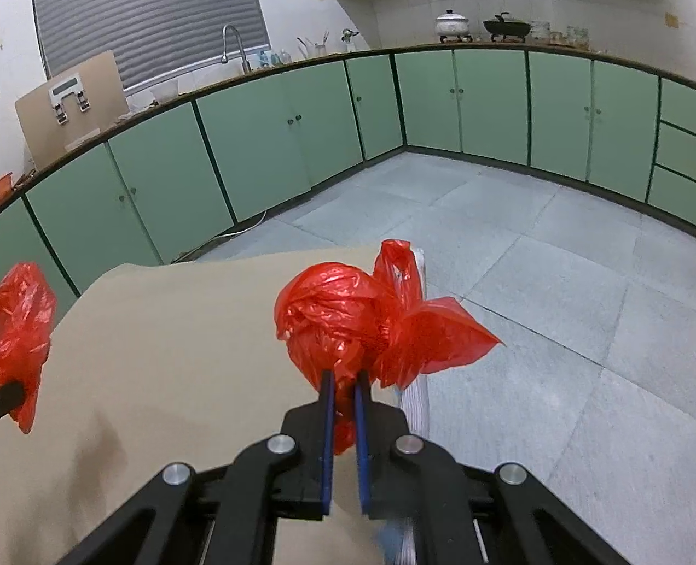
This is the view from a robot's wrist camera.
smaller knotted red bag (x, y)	(x=337, y=318)
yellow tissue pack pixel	No yellow tissue pack in this image
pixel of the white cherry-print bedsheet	Not found
